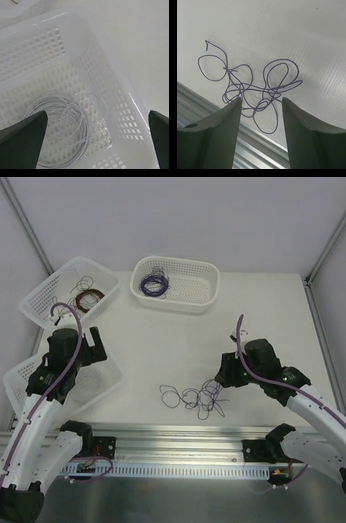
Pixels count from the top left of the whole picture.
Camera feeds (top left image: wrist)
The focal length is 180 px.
<question>Compute the distance along the gripper's forward axis from the finger tips to the whitish coil at 75,118. Give it in cm. Leave out the unit.</question>
<answer>8.9</answer>
<question>which way to nudge the arm for the whitish coil at 75,118, left or right</question>
<answer>left</answer>
